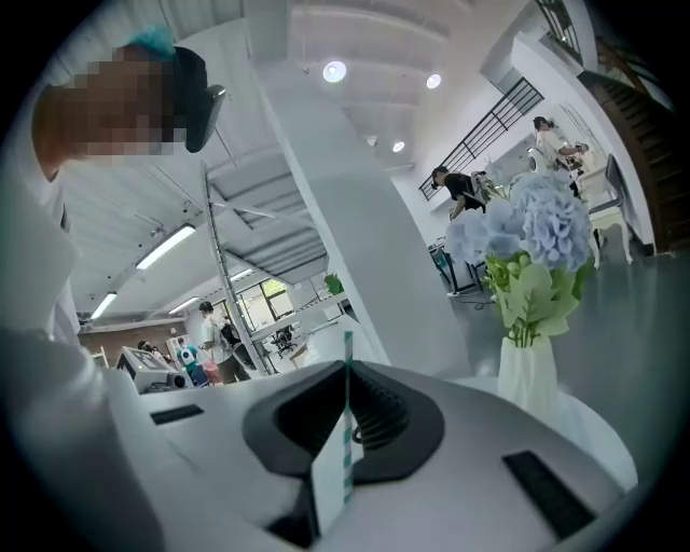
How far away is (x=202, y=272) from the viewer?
9.969ft

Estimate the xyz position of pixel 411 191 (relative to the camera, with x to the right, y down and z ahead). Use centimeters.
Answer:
(234.6, -314.2, 534.8)

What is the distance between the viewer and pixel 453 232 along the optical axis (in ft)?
0.426

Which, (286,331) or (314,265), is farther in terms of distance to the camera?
(286,331)

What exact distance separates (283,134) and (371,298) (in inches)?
24.32

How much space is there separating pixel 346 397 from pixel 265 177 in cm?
111.1

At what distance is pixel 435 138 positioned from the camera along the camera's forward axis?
12.627 feet

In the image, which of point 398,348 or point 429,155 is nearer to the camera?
point 398,348

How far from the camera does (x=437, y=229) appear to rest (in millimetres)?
5198

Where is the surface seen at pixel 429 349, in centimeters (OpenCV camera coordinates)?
(23.6, 20.9, 41.5)

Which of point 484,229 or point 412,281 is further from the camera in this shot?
point 412,281

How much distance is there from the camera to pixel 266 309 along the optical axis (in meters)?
4.484

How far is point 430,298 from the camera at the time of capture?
0.432m

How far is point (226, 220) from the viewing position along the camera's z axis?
215.8 centimetres

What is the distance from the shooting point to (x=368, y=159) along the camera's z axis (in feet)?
1.492

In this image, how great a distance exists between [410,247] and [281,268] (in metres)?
1.159

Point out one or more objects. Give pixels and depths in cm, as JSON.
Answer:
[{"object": "striped straw", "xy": [346, 401], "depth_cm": 9.5}]

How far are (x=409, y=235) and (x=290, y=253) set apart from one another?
0.902m
